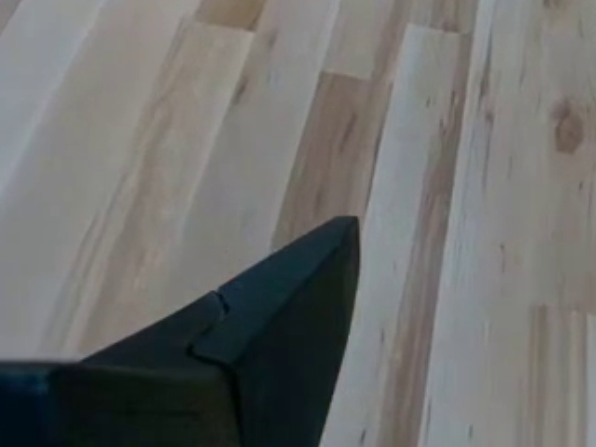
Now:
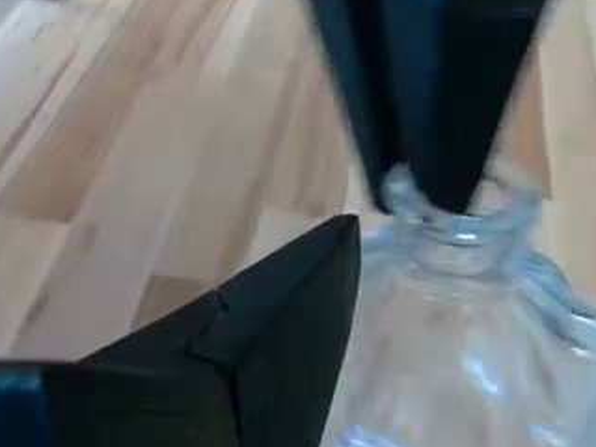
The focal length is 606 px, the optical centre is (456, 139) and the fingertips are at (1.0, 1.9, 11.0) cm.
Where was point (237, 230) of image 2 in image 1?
[386, 39]
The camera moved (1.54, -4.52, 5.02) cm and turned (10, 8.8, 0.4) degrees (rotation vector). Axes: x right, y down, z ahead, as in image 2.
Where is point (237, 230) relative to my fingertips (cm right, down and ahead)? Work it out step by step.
In image 1: (386, 39)
Lens distortion: small
Corrected for the turn = (386, 39) rotated by (-10, -8.8, -0.4) degrees = (290, 145)
Disparity in y = 145 − 230 = -85 px
Pixels from centre = 145 − 139 = 6 px
Depth = (focal length × move down − pixels from centre × move ahead) ÷ disparity = (606 × (-4.52) − 6 × 5.02) ÷ (-85) = (-2739.12 − 30.12) ÷ (-85) = -2769.24 ÷ (-85) = 32.6 cm
Right of the camera = (x − centre x) × depth ÷ focal length = (237 − 456) × 32.6 ÷ 606 = -11.8 cm
Down from the camera = (y − centre y) × depth ÷ focal length = (230 − 139) × 32.6 ÷ 606 = 4.9 cm
Offset = (right, down, depth) − fingertips = (-11.8, 4.9, 32.6) − (1.0, 1.9, 11.0) = (-12.8, 3.0, 21.6) cm
Between the fingers? no
